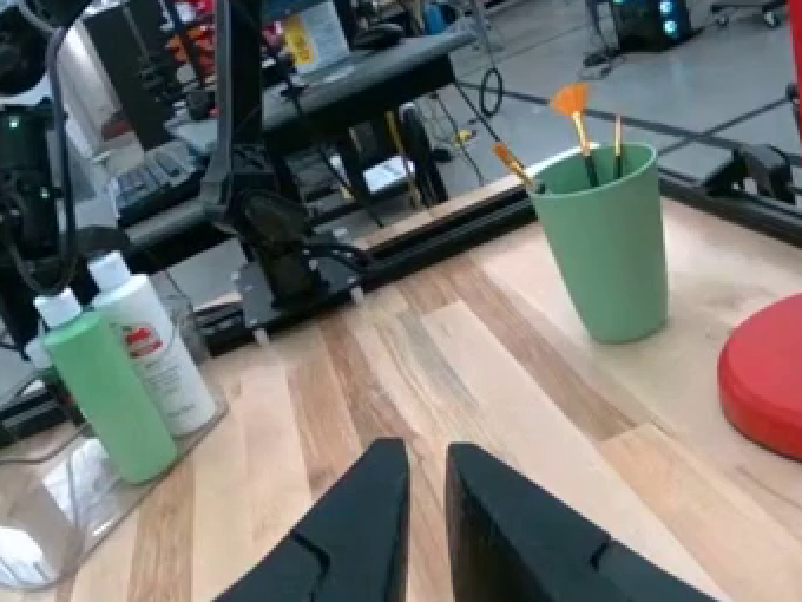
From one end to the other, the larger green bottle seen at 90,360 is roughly 164 mm.
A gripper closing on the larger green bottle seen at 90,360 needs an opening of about 47 mm.
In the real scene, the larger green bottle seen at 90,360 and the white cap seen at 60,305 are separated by 71 mm, point to point.
